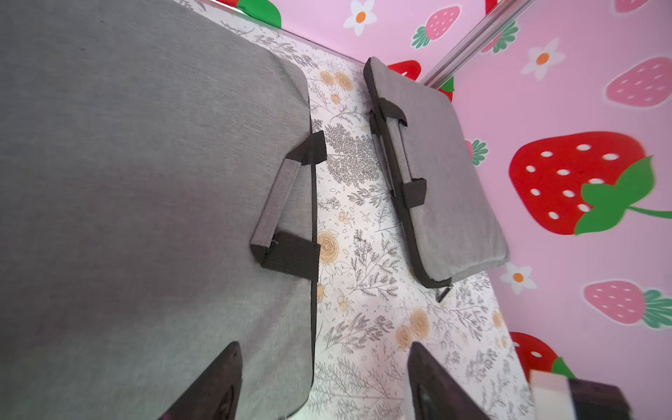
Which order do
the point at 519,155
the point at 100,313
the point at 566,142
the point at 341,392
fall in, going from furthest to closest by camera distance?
the point at 519,155 → the point at 566,142 → the point at 341,392 → the point at 100,313

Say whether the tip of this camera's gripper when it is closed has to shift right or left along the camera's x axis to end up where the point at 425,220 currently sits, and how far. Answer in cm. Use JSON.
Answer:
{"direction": "right", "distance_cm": 15.2}

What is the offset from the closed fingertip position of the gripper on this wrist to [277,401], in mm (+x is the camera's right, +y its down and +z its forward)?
(-40, 87, 91)

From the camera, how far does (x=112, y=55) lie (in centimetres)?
20.2

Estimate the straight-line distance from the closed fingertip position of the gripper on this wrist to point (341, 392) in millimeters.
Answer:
199

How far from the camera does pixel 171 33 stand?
0.782 ft

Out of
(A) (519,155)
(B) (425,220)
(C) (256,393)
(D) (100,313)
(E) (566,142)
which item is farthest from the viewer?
(A) (519,155)

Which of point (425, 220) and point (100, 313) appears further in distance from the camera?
point (425, 220)

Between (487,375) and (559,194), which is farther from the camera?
(559,194)

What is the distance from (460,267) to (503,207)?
22.9 cm

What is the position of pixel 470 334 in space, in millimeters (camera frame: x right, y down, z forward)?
(240, 184, 393)

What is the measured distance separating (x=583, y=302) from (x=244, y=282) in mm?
573

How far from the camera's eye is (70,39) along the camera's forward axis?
0.620 ft

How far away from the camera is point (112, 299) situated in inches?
6.24

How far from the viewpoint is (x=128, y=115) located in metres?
0.195

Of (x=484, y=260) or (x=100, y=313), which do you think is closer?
(x=100, y=313)

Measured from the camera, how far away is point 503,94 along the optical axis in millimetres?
500

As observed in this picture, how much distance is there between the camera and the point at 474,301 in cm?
42.8

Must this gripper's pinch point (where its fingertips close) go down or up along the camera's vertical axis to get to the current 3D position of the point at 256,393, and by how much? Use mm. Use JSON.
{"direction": "down", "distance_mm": 77}

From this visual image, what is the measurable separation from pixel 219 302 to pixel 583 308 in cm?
59.3

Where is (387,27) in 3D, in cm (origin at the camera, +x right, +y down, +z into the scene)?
(11.8, -35.0, 46.1)

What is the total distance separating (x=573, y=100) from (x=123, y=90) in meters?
0.652

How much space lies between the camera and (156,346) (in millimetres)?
163

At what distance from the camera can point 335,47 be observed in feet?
1.547

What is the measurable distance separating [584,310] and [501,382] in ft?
0.635

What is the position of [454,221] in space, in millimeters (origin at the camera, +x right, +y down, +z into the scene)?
(222, 7, 412)

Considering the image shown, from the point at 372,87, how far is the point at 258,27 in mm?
201
